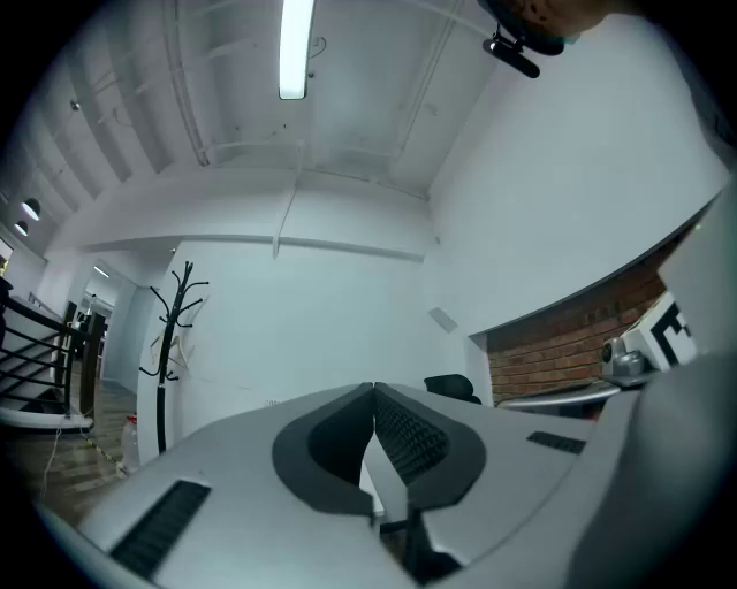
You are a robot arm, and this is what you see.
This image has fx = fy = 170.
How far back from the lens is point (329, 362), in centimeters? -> approximately 104.4 centimeters
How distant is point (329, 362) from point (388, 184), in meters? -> approximately 1.886 meters
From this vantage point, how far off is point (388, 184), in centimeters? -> approximately 177.3 centimeters
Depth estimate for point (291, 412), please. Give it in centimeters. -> approximately 7.3 centimeters
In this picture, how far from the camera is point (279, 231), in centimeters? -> approximately 128.8 centimeters
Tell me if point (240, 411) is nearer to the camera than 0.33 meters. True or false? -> false
